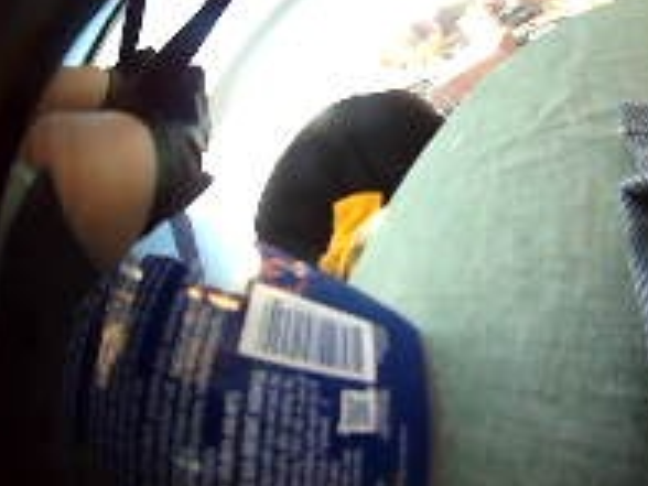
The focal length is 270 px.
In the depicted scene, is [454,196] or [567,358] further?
[454,196]

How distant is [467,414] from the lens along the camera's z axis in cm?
6.7

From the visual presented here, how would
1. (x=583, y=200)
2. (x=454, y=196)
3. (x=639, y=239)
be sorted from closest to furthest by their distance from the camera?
(x=639, y=239)
(x=583, y=200)
(x=454, y=196)

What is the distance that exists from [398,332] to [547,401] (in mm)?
62

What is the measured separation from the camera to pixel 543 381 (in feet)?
0.157

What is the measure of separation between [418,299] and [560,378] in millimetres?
79

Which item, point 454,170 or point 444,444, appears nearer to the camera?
point 444,444

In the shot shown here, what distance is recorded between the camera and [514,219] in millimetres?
86

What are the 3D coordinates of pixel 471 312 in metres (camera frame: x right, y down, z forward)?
(0.053, 0.025, 0.087)

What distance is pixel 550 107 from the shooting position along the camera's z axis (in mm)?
91

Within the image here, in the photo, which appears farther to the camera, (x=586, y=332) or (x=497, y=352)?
(x=497, y=352)

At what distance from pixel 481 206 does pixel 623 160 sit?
6.6 centimetres

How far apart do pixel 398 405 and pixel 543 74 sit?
19.5 cm

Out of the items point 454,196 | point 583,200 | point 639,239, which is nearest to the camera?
point 639,239

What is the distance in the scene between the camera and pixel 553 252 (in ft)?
0.207

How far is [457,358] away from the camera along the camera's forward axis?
0.082 m

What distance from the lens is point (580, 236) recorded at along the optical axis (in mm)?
56

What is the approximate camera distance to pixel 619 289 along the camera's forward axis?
0.038 metres

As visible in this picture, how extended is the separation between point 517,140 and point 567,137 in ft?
0.096

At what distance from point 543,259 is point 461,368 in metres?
0.048

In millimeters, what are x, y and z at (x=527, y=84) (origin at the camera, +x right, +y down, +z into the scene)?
(112, -108, 118)

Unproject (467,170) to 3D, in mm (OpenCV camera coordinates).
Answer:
(75, -43, 132)

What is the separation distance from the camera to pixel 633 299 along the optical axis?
33 mm
